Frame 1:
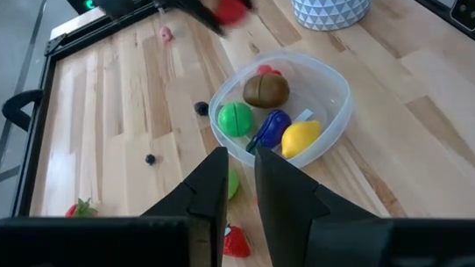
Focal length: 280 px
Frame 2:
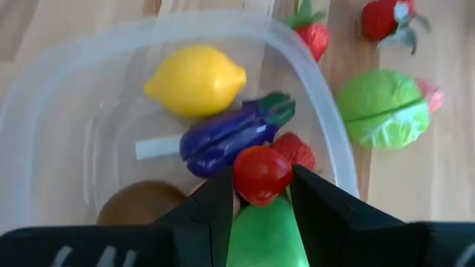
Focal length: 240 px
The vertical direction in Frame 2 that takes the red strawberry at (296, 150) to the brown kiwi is down.
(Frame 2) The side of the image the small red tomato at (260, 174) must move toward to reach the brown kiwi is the left.
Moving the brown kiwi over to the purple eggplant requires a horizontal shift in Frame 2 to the right.
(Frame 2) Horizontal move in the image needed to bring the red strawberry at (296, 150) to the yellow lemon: left.
